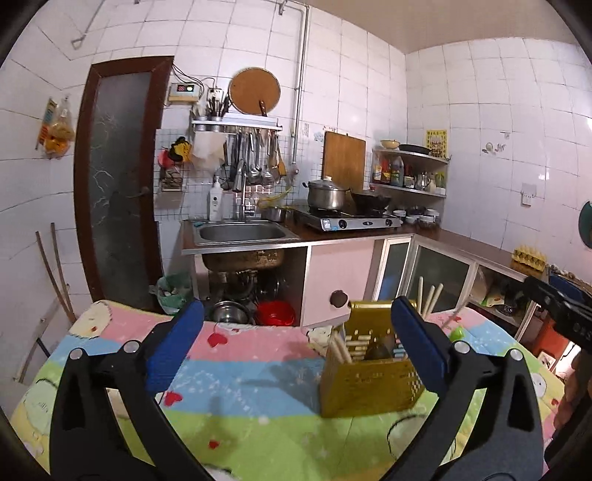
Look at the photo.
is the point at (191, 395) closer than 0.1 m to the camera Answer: No.
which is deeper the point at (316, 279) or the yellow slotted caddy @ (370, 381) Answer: The point at (316, 279).
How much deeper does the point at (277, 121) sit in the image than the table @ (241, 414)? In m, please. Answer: 1.23 m.
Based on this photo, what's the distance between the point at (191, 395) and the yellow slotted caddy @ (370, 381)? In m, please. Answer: 0.26 m.
